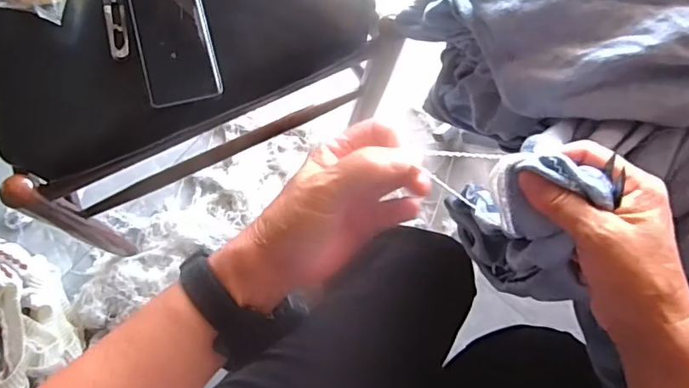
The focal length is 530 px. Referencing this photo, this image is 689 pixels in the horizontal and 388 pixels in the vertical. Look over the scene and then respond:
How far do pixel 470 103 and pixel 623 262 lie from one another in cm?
24.9

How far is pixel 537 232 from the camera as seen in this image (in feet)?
1.17

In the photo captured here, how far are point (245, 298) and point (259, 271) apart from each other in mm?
19

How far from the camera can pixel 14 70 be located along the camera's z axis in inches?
23.39

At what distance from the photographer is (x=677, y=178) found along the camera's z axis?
1.407 feet

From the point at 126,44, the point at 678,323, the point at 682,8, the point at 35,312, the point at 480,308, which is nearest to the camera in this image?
the point at 678,323

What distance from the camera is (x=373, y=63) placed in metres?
0.67

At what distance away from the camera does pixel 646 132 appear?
0.42m

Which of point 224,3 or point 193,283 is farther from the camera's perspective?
point 224,3

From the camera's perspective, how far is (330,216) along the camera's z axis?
32.3 centimetres

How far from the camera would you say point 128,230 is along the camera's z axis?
2.973ft

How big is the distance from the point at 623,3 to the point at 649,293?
0.21 m

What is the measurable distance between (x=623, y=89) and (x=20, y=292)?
81.3 cm

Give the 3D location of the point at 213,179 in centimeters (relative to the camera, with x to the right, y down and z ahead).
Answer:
(-23.7, -2.7, 92.8)

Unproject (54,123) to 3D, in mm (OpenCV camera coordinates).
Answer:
(-320, -77, 553)

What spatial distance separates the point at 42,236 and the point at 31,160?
399mm

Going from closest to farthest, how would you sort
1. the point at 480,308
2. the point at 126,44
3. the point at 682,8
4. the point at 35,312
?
1. the point at 682,8
2. the point at 126,44
3. the point at 35,312
4. the point at 480,308

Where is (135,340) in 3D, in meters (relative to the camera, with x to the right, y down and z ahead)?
(-0.123, 0.086, 0.307)

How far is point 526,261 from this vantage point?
0.38 metres

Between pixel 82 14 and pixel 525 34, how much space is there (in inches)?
17.82

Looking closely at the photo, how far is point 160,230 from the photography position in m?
0.89

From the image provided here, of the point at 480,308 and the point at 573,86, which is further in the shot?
the point at 480,308
